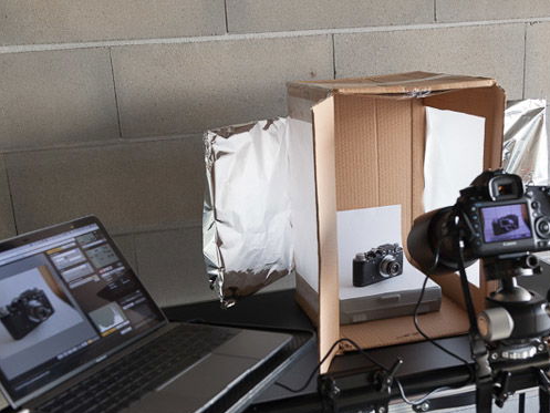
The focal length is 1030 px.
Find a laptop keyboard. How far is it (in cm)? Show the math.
Location: (137, 374)
Edges: (47, 412), (235, 330)
Span in the image = √((235 − 47)² + (412 − 330)²) = 205 px
Actual span ≈ 25.5 cm
Distance = focal length × actual span ÷ span in the image = 1030 × 25.5 ÷ 205 = 128.1 cm
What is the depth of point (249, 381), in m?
1.271
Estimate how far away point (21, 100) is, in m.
1.668
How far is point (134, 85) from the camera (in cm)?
171.4
